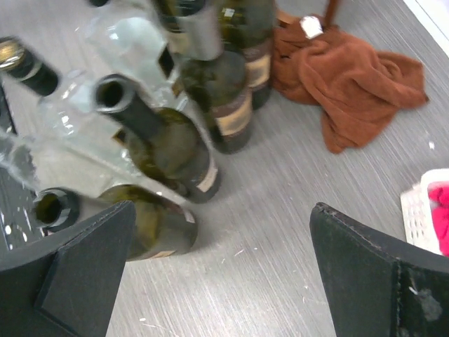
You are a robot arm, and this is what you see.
Question: How is the wine bottle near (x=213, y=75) positioned relative to the camera? Give its x, y, z in millimeters, where the axes are x right, y down, z forward.
Answer: (-12, -94, 294)

